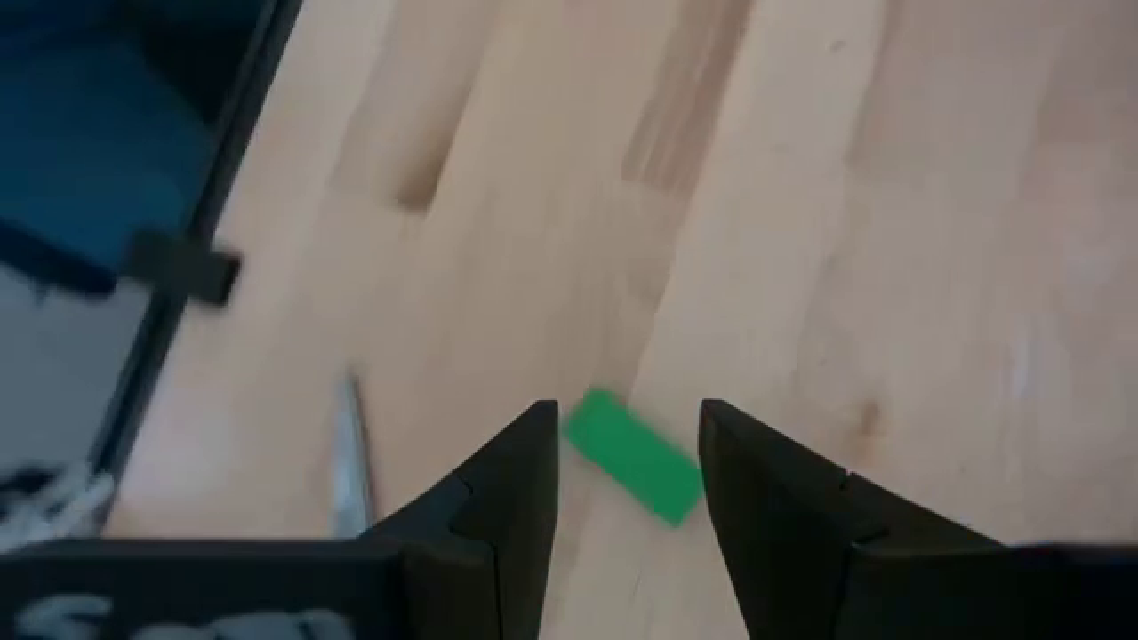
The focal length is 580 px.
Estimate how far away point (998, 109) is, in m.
0.18
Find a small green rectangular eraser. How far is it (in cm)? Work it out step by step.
Pixel: (646, 463)
Opposite edges: (577, 407), (693, 503)
Apparent size = sqrt((693 - 577)^2 + (503 - 407)^2) = 151 px
Physical size: about 4.8 cm
Distance = focal length * physical size / apparent size = 580 * 4.8 / 151 = 18.4 cm
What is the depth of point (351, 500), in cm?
20.4
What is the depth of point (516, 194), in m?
0.21
